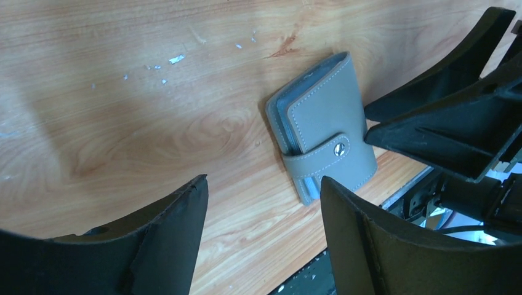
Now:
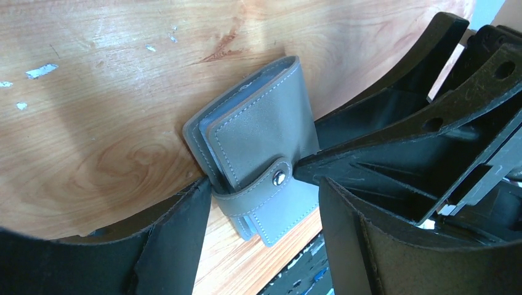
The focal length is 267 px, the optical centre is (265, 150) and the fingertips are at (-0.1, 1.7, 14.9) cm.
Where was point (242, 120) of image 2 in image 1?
[310, 102]
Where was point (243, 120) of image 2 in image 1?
[311, 102]
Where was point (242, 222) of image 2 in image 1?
[303, 184]
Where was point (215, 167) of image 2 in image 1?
[286, 136]
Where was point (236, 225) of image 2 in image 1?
[298, 188]
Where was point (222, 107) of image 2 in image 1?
[292, 91]
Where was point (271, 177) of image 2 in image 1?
[332, 148]
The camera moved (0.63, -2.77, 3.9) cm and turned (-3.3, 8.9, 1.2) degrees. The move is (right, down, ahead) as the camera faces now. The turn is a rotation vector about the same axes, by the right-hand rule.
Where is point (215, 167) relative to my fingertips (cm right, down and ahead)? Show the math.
Match in image 1: (286, 136)
Lens distortion: small
With the camera's turn undone = (286, 136) rotated by (3.3, -8.9, -1.2) degrees = (244, 120)
Parallax in y = 120 − 167 = -47 px
Pixels from centre = 120 − 150 = -30 px
Depth = (focal length × move down − pixels from centre × move ahead) ÷ parallax = (267 × (-2.77) − (-30) × 3.9) ÷ (-47) = (-739.59 − (-117)) ÷ (-47) = -622.59 ÷ (-47) = 13.2 cm
Right of the camera = (x − centre x) × depth ÷ focal length = (215 − 265) × 13.2 ÷ 267 = -2.5 cm
Down from the camera = (y − centre y) × depth ÷ focal length = (167 − 150) × 13.2 ÷ 267 = 0.8 cm
Offset = (right, down, depth) − fingertips = (-2.5, 0.8, 13.2) − (-0.1, 1.7, 14.9) = (-2.4, -0.9, -1.7) cm
Would closing now pinch that exact spot? maybe
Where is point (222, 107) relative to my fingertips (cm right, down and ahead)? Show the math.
Match in image 1: (292, 91)
Lens distortion: small
With the camera's turn undone = (292, 91) rotated by (3.3, -8.9, -1.2) degrees = (249, 75)
Parallax in y = 75 − 107 = -32 px
Pixels from centre = 75 − 150 = -75 px
Depth = (focal length × move down − pixels from centre × move ahead) ÷ parallax = (267 × (-2.77) − (-75) × 3.9) ÷ (-32) = (-739.59 − (-292.5)) ÷ (-32) = -447.09 ÷ (-32) = 14.0 cm
Right of the camera = (x − centre x) × depth ÷ focal length = (222 − 265) × 14.0 ÷ 267 = -2.3 cm
Down from the camera = (y − centre y) × depth ÷ focal length = (107 − 150) × 14.0 ÷ 267 = -2.3 cm
Offset = (right, down, depth) − fingertips = (-2.3, -2.3, 14.0) − (-0.1, 1.7, 14.9) = (-2.2, -4.0, -0.9) cm
Would closing now pinch that exact spot? no
